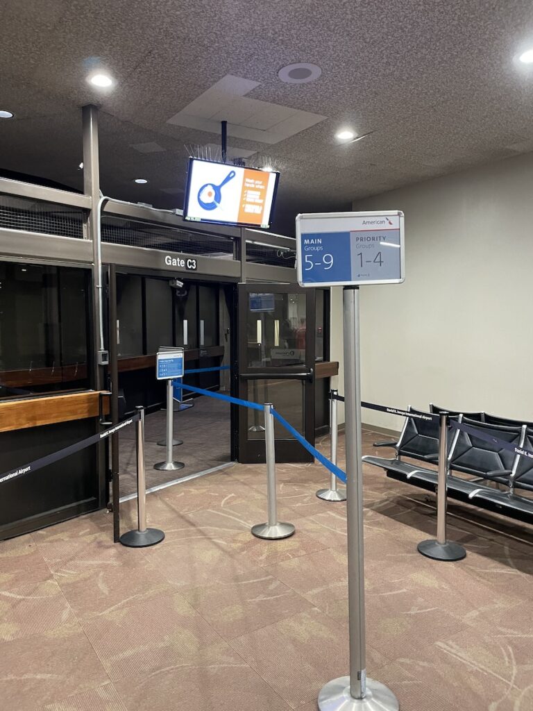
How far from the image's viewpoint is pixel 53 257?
3.79 metres

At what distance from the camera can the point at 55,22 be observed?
287cm

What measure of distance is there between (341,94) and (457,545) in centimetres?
344

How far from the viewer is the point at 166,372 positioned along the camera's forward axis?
17.7 feet

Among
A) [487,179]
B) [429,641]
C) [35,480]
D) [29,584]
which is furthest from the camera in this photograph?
[487,179]

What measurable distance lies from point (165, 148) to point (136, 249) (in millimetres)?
1295

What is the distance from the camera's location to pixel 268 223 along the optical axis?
4.82 meters

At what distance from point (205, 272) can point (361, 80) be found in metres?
2.31

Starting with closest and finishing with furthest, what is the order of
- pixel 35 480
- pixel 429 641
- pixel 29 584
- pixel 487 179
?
1. pixel 429 641
2. pixel 29 584
3. pixel 35 480
4. pixel 487 179

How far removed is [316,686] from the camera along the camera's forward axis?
2162 millimetres

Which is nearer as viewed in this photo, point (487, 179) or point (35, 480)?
point (35, 480)

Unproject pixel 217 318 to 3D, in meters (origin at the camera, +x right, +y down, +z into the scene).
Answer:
(-1.08, -0.82, 10.94)

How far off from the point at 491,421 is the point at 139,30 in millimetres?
3867

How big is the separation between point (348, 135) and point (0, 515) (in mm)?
4357

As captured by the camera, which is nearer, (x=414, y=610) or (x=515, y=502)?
(x=414, y=610)

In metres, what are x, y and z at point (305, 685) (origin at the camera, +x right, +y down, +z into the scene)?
(0.17, 1.44, 2.17)

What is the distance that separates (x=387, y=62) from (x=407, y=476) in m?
3.00

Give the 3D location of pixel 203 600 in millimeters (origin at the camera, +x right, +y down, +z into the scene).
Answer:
(-359, 1402, 2832)

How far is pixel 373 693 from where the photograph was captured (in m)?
2.07

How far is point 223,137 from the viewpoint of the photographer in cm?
444

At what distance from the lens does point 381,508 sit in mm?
4227

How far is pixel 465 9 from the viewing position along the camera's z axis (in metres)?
2.77
